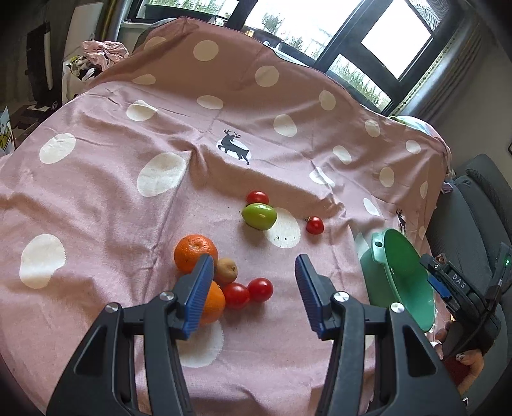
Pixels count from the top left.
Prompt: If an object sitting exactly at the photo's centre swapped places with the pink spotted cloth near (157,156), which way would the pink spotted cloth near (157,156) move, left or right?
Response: Right

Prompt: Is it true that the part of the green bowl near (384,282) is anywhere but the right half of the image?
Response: No

